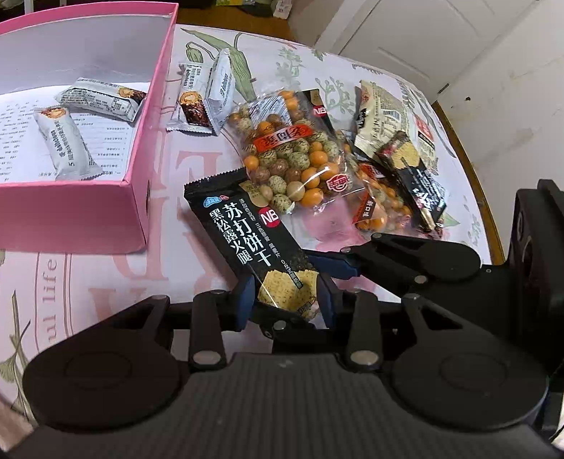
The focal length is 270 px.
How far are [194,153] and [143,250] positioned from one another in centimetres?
10.5

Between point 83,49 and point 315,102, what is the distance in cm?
27.1

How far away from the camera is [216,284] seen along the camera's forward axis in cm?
20.6

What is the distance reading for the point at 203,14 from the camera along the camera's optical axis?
103.2cm

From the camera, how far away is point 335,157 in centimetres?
23.3

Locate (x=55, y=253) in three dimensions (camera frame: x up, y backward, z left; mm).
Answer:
(-22, -159, 183)

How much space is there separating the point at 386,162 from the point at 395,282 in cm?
17.1

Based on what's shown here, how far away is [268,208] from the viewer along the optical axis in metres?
0.201

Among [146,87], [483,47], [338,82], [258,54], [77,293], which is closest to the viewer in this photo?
[77,293]

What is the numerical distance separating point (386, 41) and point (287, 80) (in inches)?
45.75

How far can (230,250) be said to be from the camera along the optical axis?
0.583ft

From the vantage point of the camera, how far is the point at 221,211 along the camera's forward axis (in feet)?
0.607

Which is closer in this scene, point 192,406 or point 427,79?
point 192,406

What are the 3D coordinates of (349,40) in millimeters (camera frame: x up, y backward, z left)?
(926, -1061, -334)

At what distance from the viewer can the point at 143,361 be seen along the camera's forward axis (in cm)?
5.6

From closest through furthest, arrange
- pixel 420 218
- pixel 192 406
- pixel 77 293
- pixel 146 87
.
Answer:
pixel 192 406 < pixel 77 293 < pixel 146 87 < pixel 420 218

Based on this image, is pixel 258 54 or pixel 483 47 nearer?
pixel 258 54

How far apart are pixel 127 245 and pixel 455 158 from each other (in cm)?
56.0

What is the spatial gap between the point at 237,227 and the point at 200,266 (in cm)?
5.1

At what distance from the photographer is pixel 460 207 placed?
0.376 metres

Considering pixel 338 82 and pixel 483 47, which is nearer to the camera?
pixel 338 82

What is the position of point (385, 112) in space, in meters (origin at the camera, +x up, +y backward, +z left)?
(0.154, -0.317, -0.139)

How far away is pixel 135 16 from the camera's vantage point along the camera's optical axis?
16.3 cm
